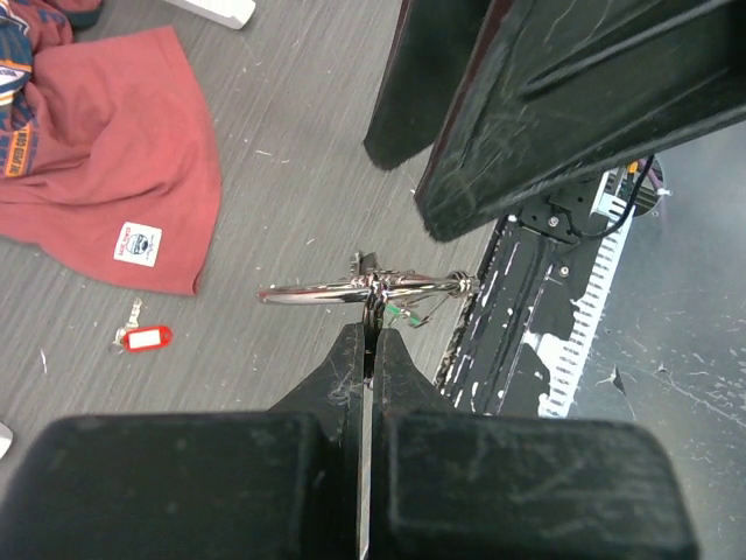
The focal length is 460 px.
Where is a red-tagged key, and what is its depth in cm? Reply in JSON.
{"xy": [154, 337], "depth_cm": 46.1}
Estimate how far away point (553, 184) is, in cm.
10.3
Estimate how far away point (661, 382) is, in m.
0.467
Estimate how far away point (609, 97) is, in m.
0.094
